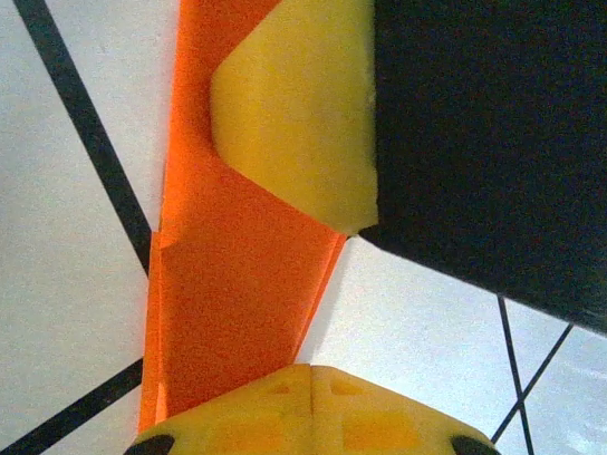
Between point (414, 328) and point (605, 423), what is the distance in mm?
185

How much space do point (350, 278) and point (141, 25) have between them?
2.67 inches

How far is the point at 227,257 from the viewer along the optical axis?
8.3 centimetres

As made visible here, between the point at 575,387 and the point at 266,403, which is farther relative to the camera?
the point at 575,387

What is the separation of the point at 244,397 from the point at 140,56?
2.35 inches

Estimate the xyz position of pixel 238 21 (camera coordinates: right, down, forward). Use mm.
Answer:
(-12, -37, 80)

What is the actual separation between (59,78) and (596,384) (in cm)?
26.1

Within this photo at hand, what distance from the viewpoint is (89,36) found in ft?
0.218

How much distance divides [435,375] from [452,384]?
0.41 inches

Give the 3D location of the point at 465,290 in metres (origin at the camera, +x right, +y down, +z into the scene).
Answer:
(0.051, 0.020, 0.138)

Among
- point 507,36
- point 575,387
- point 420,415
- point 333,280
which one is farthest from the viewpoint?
point 575,387

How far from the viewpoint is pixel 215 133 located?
78 mm

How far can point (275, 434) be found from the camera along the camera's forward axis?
66mm

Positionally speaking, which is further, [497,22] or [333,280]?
[333,280]

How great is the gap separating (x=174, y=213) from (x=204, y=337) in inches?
0.93

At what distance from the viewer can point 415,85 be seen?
48 mm

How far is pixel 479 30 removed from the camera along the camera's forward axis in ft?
0.149

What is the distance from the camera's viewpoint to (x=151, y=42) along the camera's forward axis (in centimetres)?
7.2

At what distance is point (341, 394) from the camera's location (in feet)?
0.256

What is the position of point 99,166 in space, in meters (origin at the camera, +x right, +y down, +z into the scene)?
(-0.032, -0.009, 0.068)

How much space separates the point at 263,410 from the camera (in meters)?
0.071

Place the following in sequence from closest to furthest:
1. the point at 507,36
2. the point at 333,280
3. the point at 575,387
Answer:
the point at 507,36
the point at 333,280
the point at 575,387

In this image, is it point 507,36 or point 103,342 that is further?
point 103,342
